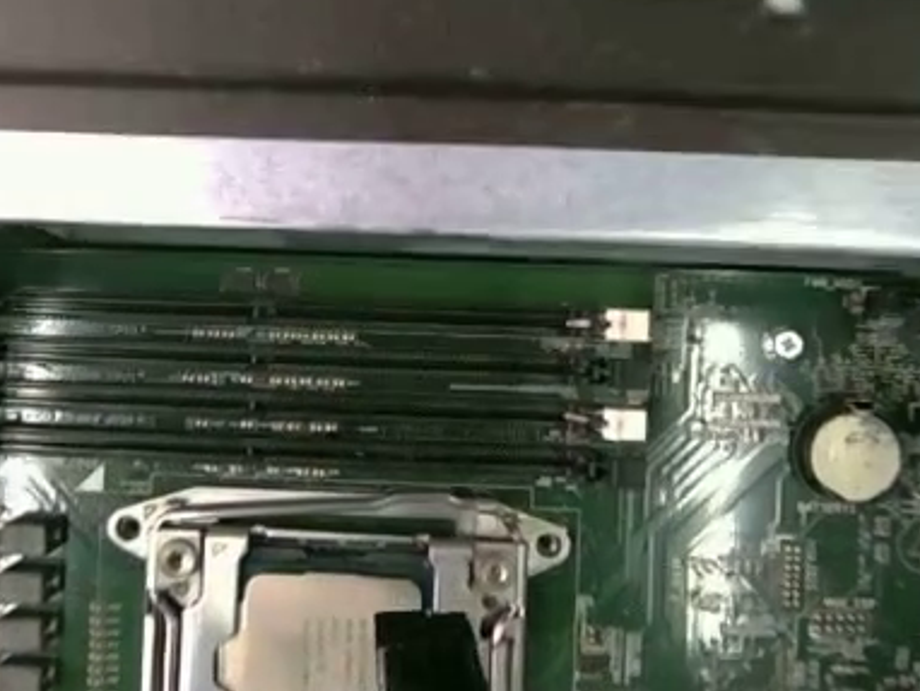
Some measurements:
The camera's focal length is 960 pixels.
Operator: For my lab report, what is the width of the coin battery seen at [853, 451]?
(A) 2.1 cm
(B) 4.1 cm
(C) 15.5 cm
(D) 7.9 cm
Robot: A
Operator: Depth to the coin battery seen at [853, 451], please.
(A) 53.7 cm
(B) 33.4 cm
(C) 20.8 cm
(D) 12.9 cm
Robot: C
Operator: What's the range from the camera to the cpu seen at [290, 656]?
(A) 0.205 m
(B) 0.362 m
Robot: A
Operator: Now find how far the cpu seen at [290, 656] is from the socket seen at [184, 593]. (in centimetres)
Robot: 2.7 cm
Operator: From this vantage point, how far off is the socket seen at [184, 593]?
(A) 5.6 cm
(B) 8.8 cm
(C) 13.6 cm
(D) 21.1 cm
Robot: D
